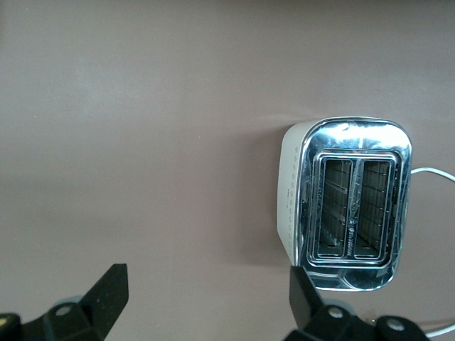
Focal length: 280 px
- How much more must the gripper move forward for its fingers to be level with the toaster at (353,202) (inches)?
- Around 8.6 in forward.
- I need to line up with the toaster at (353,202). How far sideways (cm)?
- Probably 18.7 cm right.
